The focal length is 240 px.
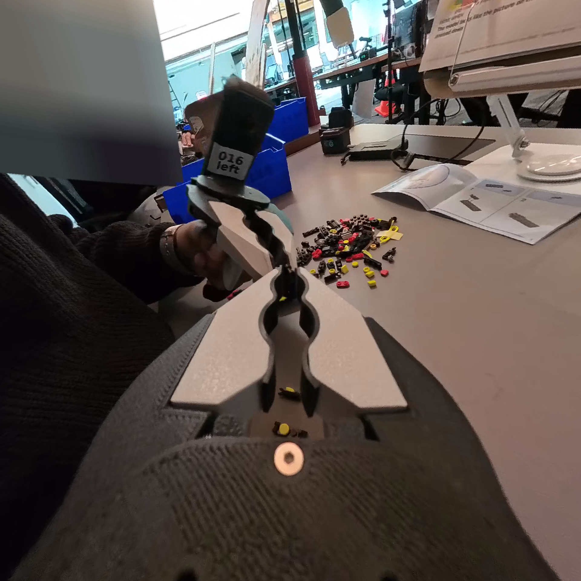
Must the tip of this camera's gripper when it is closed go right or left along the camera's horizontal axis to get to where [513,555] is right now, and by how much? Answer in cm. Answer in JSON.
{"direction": "right", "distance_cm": 3.7}

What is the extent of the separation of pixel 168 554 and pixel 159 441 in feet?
0.072

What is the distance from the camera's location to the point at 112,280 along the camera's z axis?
28.6 cm

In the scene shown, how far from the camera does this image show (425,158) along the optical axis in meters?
0.517

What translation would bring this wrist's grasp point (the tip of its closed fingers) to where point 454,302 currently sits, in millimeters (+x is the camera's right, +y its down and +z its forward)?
(163, 27, 89)

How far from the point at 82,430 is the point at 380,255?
345 mm

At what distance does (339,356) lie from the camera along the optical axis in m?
0.078

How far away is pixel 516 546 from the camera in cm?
4.2

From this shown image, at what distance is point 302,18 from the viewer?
428.8 centimetres

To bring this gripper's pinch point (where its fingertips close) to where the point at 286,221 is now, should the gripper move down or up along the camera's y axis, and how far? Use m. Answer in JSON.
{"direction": "up", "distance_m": 0.052}

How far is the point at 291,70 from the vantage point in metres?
4.120

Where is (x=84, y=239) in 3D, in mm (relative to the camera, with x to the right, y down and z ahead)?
(-276, -68, 327)

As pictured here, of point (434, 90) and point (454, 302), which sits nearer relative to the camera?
point (454, 302)

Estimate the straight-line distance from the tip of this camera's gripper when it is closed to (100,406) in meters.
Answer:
0.192

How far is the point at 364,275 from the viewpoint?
307mm

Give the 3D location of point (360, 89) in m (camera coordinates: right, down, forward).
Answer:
(0.854, -2.436, 2.958)

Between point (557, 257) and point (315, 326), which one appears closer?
point (315, 326)

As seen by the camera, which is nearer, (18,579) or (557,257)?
(18,579)

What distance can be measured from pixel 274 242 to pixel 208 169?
0.120 metres

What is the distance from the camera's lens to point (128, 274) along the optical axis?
328mm

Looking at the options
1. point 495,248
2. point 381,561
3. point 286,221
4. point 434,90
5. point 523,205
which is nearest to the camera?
point 381,561

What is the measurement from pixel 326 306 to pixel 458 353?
0.565ft

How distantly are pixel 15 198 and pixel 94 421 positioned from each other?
0.720 feet

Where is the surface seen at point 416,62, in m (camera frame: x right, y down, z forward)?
(0.831, -1.509, 1.611)

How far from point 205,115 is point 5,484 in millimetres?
691

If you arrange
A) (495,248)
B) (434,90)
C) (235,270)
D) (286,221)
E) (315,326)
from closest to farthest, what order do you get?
(315,326), (235,270), (286,221), (495,248), (434,90)

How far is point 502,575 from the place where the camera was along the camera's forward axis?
1.46 inches
